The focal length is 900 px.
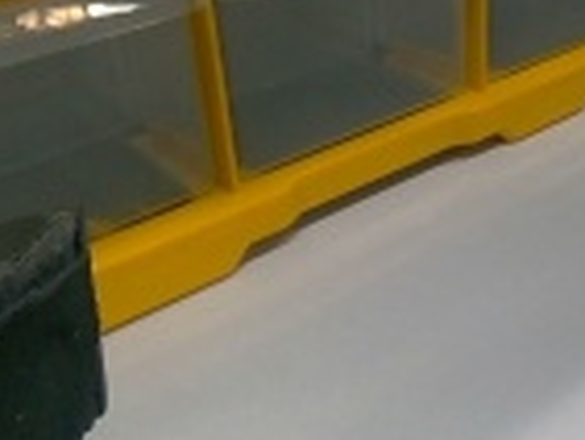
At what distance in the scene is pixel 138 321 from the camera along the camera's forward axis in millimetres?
306

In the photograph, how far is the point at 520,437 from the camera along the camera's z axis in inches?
9.50

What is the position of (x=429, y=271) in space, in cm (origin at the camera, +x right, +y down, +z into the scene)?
(4.8, 1.8, 31.0)

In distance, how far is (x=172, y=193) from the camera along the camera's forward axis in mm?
313

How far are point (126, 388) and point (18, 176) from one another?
6.9cm

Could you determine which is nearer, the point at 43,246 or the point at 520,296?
the point at 43,246

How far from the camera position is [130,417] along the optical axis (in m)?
0.27

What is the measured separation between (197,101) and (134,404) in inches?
3.81

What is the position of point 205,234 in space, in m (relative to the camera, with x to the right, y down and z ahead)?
(-0.027, 0.005, 0.310)

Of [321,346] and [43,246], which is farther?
[321,346]

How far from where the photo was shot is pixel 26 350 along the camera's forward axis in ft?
0.27

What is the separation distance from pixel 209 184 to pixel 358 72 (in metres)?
0.07

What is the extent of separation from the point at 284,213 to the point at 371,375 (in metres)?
0.08

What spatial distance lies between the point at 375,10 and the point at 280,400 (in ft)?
0.49

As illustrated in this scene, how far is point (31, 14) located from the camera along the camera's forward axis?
0.823ft

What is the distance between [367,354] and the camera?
0.28m

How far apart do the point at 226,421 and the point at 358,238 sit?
0.10 meters

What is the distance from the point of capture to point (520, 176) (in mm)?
359

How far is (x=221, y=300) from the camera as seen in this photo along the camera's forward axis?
0.31 m

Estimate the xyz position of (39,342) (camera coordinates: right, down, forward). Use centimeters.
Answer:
(-2.1, 1.0, 8.3)
